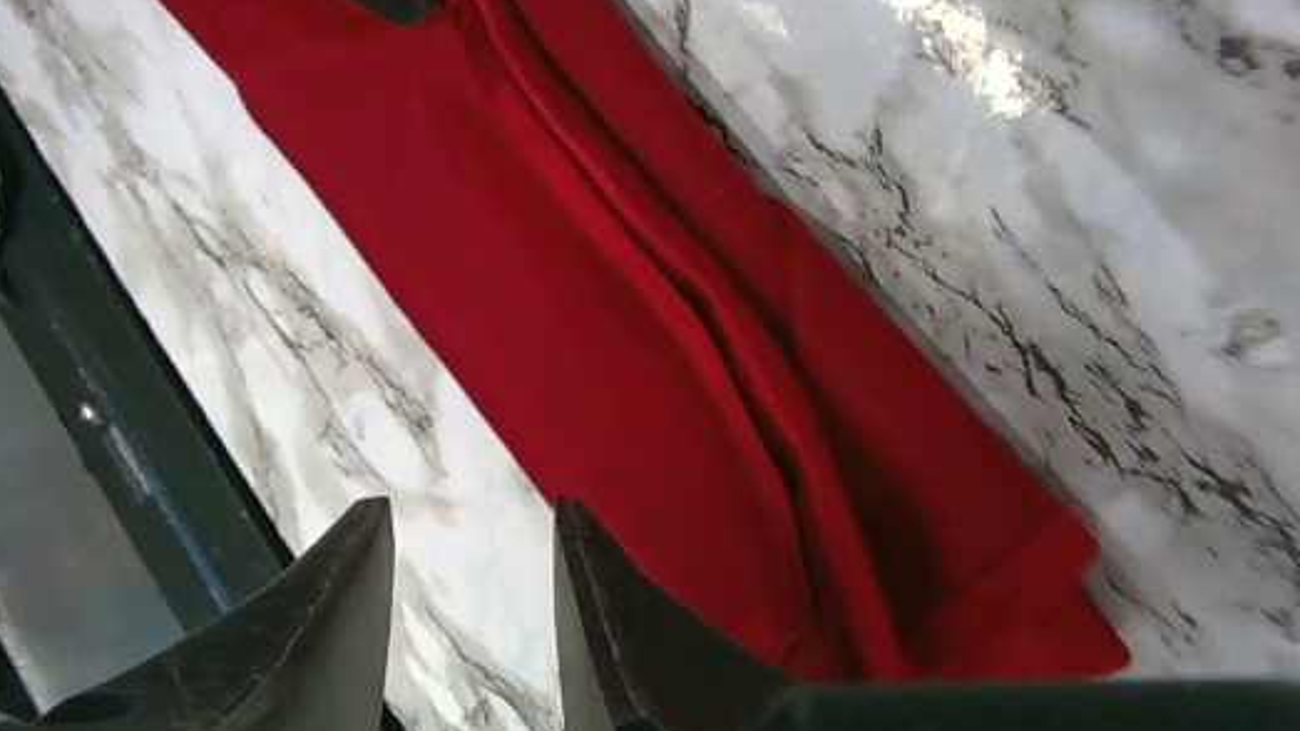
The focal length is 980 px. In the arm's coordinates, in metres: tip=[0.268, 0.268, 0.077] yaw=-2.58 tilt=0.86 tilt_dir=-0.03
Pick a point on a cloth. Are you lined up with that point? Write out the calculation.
Cloth: at (657, 336)
Spot straight below the gripper: (675, 409)
Offset right in the picture ≈ -0.005 m
Offset up in the picture ≈ 0.013 m
Picture right, in the arm's axes = (cos(yaw), sin(yaw)) = (cos(-2.58), sin(-2.58)) = (-0.846, -0.533)
Picture up, in the arm's axes = (-sin(yaw), cos(yaw)) = (0.533, -0.846)
Move = offset right × picture right + offset up × picture up = -0.005 × (-0.846, -0.533) + 0.013 × (0.533, -0.846) = (0.011, -0.008) m
Target = tip + move = (0.268, 0.268) + (0.011, -0.008) = (0.279, 0.260) m
Distance to move = √(0.011² + (-0.008)²) = 0.014 m
Lined up (within 0.02 m)? 0.014 < 0.02, so yes
